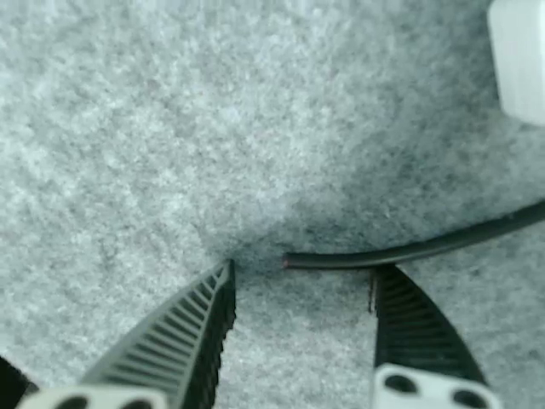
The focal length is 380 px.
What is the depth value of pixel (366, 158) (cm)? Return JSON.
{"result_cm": 14.1}
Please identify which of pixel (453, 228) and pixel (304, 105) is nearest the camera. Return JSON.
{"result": "pixel (304, 105)"}
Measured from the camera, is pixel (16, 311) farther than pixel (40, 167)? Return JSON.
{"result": true}
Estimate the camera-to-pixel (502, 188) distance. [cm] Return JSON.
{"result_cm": 14.6}
